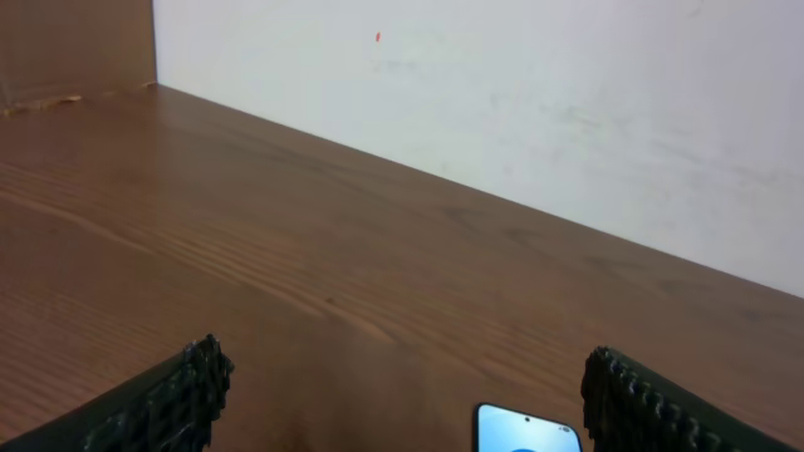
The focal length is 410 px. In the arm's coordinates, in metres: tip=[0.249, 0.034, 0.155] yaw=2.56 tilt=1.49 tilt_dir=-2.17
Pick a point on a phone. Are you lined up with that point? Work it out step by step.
Phone: pixel (509, 431)
Where the gripper would land if it went straight down: below the image
Error right in the image ~ 0.113 m
Error up in the image ~ 0.099 m
Image right, in the arm's axes = (cos(yaw), sin(yaw)) = (cos(2.56), sin(2.56)) = (-0.836, 0.549)
Image up, in the arm's axes = (-sin(yaw), cos(yaw)) = (-0.549, -0.836)
Move = error right * image right + error up * image up = 0.113 * (-0.836, 0.549) + 0.099 * (-0.549, -0.836) = (-0.149, -0.021) m
Goal = tip + move = (0.249, 0.034) + (-0.149, -0.021) = (0.100, 0.013) m
Distance to move = sqrt((-0.149)**2 + (-0.021)**2) = 0.150 m
Lined up (within 0.02 m)? 0.150 >= 0.02, so no
